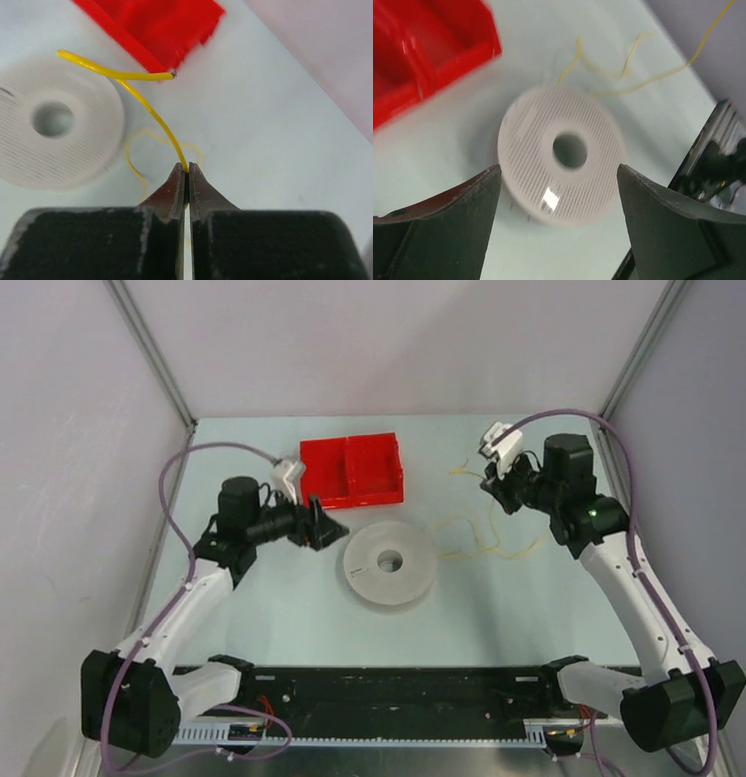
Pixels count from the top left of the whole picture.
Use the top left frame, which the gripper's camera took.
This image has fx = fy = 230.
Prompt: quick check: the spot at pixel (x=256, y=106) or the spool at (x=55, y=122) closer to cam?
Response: The spool at (x=55, y=122).

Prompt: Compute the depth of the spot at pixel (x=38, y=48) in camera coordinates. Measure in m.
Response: 0.413 meters.

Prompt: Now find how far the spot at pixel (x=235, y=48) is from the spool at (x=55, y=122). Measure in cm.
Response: 39.2 centimeters.

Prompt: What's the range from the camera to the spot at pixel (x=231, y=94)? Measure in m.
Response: 0.479 meters.

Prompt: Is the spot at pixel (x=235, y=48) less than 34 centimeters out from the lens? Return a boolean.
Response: False

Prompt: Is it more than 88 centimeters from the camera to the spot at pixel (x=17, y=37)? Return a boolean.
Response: False

